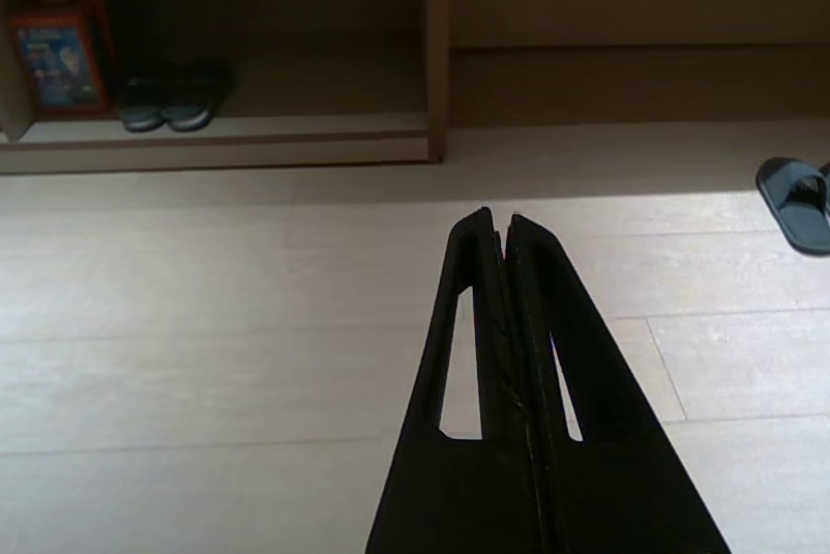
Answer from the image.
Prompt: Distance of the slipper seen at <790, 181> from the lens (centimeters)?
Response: 123.3

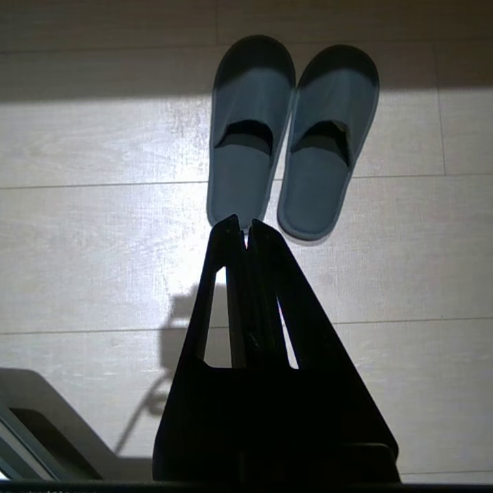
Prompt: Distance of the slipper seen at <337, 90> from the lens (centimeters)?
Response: 55.8

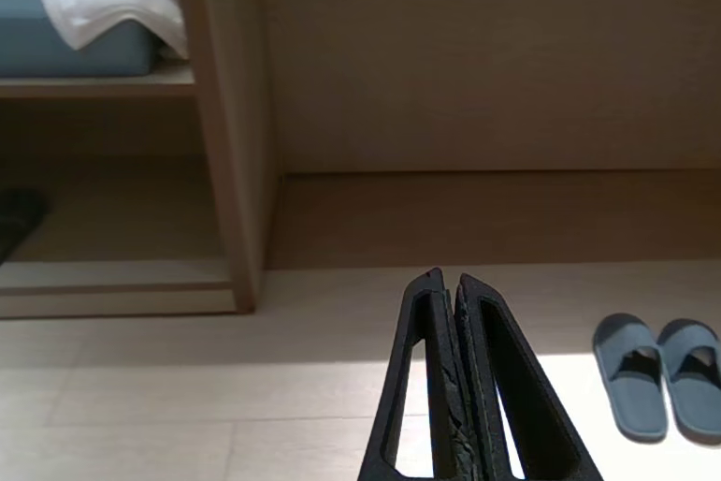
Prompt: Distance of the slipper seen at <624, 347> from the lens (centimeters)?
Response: 99.9

